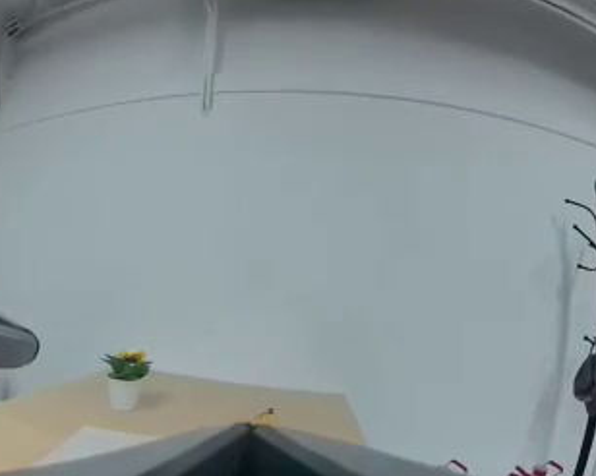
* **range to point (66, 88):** 1.48 meters
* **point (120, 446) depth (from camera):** 0.46 meters
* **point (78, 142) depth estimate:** 1.38 meters
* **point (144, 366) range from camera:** 0.72 meters
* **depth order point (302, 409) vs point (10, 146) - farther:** point (10, 146)
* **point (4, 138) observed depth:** 1.43 meters
